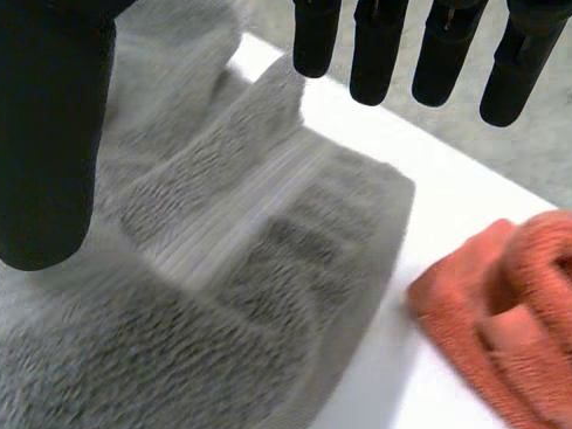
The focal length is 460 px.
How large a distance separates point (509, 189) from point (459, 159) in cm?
6.3

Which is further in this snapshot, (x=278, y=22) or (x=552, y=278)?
(x=278, y=22)

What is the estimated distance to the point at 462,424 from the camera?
0.177 meters

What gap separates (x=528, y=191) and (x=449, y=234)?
26.0 cm

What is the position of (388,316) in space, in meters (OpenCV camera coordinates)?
(0.049, 0.048, 0.215)

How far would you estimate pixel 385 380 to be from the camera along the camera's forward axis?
7.24 inches

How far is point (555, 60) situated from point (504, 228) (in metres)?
0.258

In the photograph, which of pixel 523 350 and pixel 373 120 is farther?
pixel 373 120

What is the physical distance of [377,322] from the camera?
0.210m

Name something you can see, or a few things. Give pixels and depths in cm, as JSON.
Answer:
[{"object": "folded orange towel", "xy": [539, 304], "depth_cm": 18.1}]

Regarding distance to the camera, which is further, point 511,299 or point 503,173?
point 503,173

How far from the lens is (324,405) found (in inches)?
6.60

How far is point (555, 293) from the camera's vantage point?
17.8cm

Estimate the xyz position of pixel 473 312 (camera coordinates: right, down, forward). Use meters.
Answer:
(0.084, 0.044, 0.201)

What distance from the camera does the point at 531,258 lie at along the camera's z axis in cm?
18.7

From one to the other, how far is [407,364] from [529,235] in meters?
0.075

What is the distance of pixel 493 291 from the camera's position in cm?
21.8

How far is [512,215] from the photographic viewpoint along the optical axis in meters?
0.422
